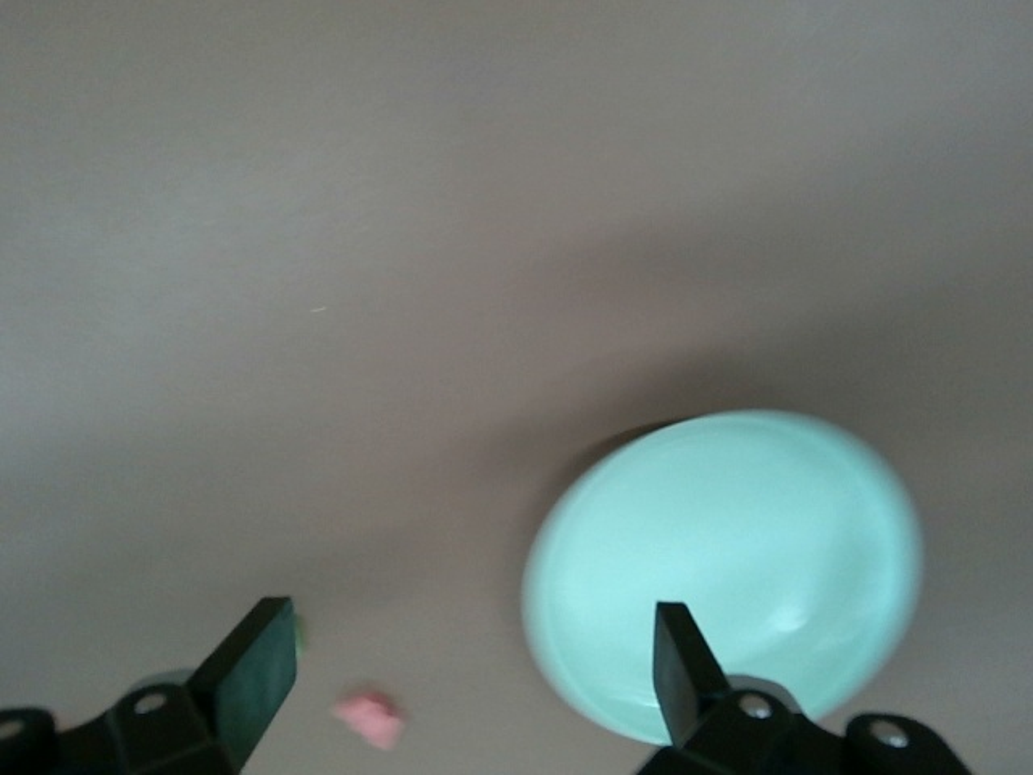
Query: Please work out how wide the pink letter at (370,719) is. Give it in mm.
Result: About 41 mm.
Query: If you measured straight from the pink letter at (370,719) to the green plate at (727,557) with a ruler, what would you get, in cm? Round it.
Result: About 23 cm.
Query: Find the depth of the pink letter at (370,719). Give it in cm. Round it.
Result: About 36 cm.
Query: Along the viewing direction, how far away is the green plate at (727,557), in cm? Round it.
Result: About 34 cm.
